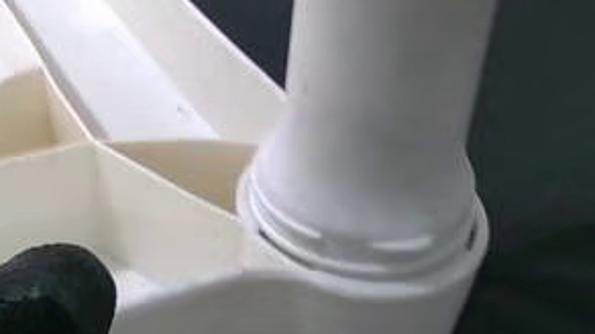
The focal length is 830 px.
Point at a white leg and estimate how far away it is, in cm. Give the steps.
Position in the image: (359, 188)
Endpoints: (289, 62), (477, 86)
Size in the image = sqrt((477 - 289)^2 + (86 - 62)^2) = 190 px
Physical size: about 3.7 cm
Distance = focal length * physical size / size in the image = 830 * 3.7 / 190 = 16.2 cm
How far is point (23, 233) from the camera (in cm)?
19.5
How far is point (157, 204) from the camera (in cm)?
19.2
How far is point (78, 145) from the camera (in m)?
0.190
